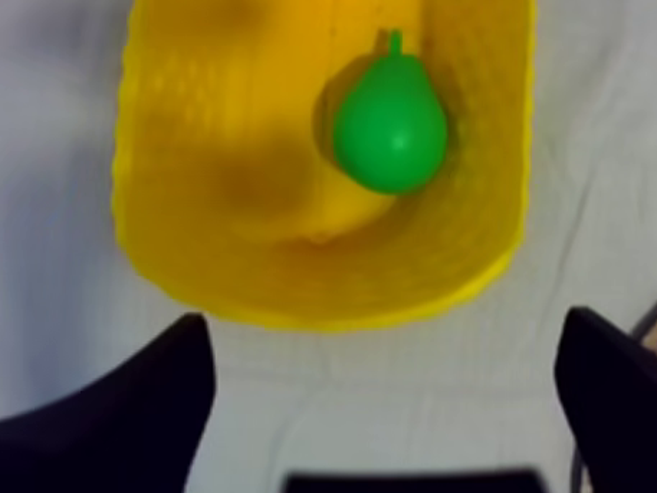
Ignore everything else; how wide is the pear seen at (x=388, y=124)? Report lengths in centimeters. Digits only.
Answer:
6
